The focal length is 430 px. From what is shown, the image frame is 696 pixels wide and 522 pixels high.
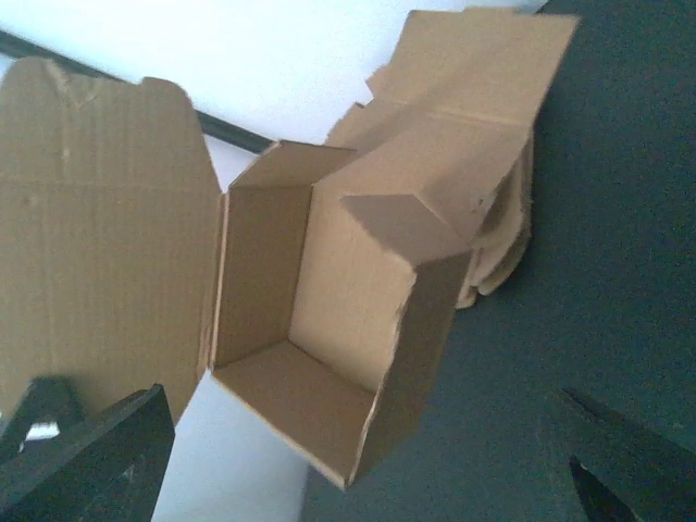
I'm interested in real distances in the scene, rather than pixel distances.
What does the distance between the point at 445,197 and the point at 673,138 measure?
0.712 ft

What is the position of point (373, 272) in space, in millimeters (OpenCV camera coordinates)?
(15, 5, 221)

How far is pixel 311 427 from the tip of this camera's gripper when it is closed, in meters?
0.121

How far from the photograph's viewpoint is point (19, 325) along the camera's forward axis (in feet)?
0.615

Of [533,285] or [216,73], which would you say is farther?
[216,73]

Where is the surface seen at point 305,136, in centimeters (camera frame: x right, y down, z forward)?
(-7.9, -25.7, 86.9)

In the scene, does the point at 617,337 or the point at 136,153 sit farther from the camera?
the point at 617,337

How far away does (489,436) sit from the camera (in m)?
0.371

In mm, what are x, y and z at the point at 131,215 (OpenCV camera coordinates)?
(-94, -21, 188)

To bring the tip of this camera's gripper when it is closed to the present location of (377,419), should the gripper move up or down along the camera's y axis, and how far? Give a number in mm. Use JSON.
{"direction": "down", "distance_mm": 30}

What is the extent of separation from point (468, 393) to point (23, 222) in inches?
14.79

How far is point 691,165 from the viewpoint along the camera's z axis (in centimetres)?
28.2

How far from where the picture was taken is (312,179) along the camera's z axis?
0.232 m

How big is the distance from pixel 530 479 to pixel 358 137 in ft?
0.929

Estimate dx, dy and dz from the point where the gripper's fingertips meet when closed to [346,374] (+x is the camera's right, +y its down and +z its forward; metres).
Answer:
(-0.001, 0.030, 0.146)

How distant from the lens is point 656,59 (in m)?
0.332

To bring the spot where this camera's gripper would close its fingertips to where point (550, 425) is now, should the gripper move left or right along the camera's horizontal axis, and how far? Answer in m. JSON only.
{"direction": "right", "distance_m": 0.041}

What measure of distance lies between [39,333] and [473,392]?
1.154 ft

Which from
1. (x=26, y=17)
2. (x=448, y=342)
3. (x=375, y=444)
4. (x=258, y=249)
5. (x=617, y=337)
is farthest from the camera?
(x=26, y=17)

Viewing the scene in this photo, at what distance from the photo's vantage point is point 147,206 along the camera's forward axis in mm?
189

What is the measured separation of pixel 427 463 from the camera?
1.429 ft

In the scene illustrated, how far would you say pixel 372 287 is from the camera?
0.731ft

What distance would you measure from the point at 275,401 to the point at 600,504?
0.542 ft

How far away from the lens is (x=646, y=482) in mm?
61

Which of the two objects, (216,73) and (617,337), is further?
(216,73)

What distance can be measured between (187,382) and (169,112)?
0.137 m

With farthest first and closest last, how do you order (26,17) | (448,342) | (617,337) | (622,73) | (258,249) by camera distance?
(26,17) → (448,342) → (622,73) → (617,337) → (258,249)
